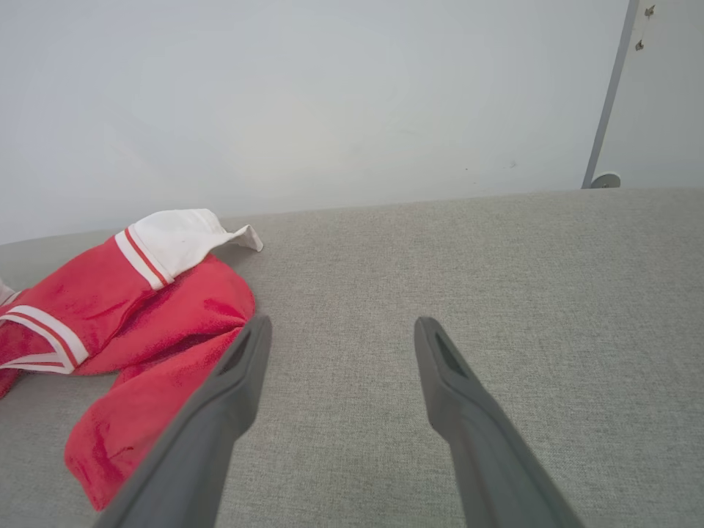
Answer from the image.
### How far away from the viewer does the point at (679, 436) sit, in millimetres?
about 186 mm

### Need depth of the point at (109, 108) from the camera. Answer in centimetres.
about 51.0 cm

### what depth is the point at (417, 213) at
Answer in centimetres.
about 39.5 cm

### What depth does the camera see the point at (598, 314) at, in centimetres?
about 25.0 cm

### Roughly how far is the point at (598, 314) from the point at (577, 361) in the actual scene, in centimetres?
about 4.7 cm

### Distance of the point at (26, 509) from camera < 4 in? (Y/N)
N

